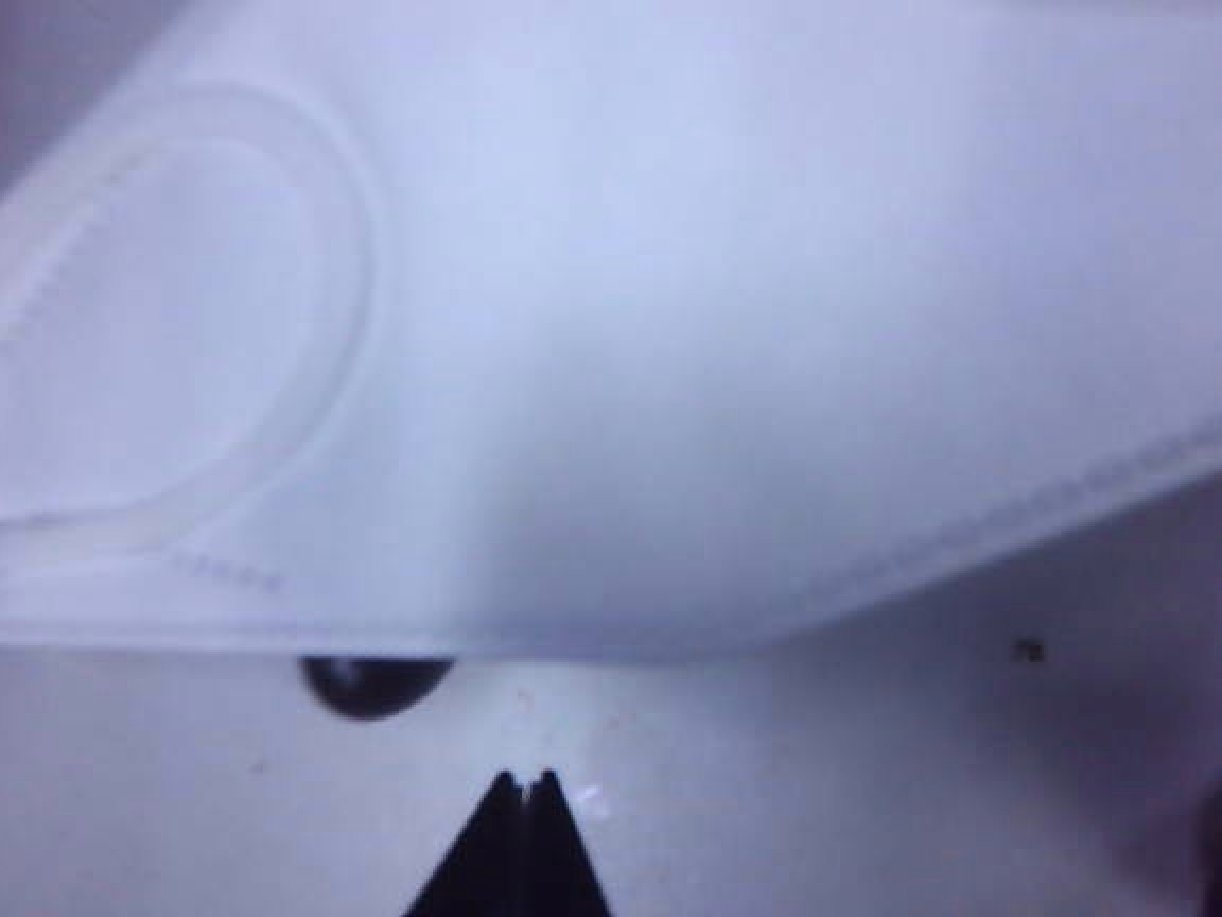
<question>Seen from the reverse side of a transparent slide of this photo, which side of the white mask is the cherry @ <374, 682> on: left or right? Answer in JSON.</question>
<answer>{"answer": "right"}</answer>
<question>If the white mask were packed so it is in the same image column as the cherry @ <374, 682>, would that mean pushing it right? Answer in JSON.</question>
<answer>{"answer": "no"}</answer>
<question>If detections are sorted by top-left-origin y in descending order, which comes first, the white mask or the cherry @ <374, 682>? Answer in JSON.</question>
<answer>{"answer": "the cherry"}</answer>
